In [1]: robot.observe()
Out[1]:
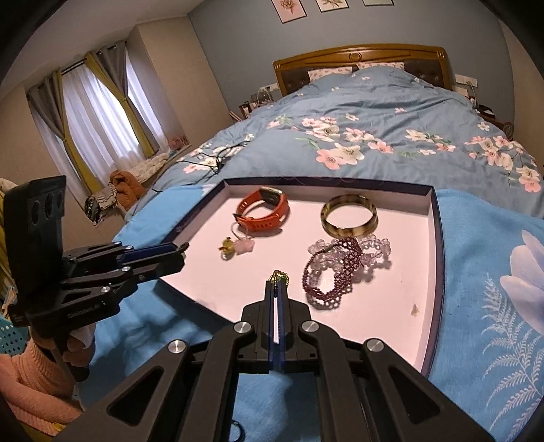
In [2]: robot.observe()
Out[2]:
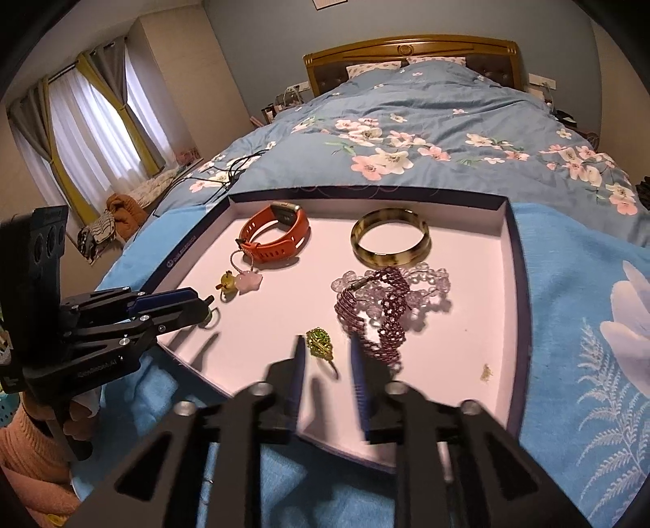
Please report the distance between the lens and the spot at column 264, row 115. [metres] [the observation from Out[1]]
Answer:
1.234
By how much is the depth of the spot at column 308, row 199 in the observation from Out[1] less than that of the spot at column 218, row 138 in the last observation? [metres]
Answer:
1.840
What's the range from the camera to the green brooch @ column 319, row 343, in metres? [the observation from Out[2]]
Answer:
0.142
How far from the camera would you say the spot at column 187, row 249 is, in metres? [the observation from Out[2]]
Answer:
0.242
